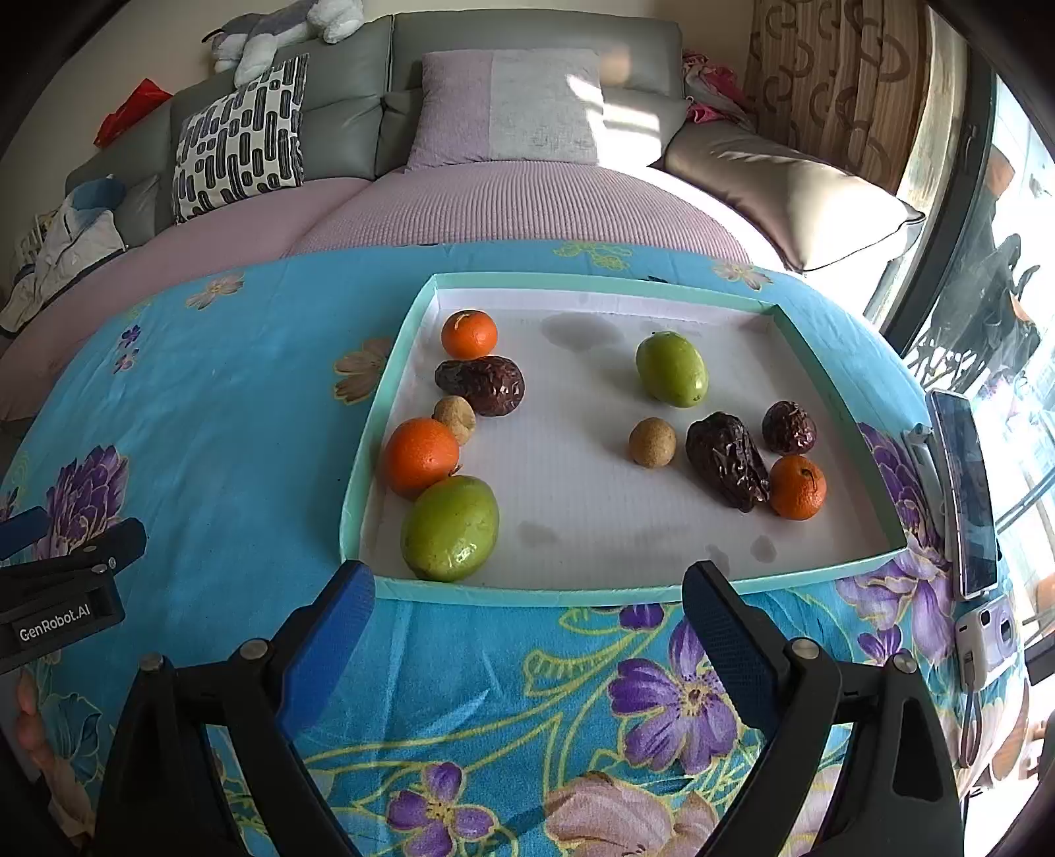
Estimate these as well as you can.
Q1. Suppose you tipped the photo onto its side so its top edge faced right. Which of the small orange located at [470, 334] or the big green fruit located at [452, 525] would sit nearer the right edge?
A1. the small orange

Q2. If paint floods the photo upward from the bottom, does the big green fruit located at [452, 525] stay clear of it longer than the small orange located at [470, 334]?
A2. no

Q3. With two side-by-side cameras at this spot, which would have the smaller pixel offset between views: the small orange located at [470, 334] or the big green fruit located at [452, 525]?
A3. the small orange

